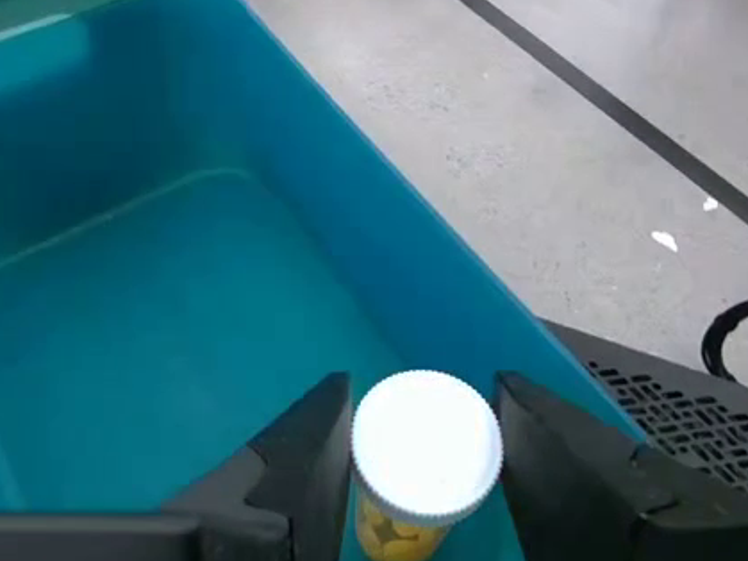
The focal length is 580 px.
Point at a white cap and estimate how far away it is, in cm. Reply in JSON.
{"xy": [425, 427], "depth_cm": 9.7}
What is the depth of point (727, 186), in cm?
134.1
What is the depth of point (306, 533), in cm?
6.4
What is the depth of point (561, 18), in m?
1.67
